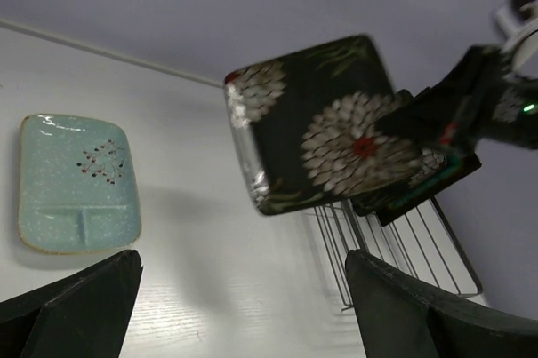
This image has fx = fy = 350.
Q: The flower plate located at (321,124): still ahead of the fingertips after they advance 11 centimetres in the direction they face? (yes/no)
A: yes
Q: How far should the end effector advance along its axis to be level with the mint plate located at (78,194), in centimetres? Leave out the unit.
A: 21.8
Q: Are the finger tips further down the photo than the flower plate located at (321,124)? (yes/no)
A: yes
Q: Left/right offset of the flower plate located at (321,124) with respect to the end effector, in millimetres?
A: 84 right
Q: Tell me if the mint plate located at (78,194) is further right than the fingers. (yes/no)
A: no
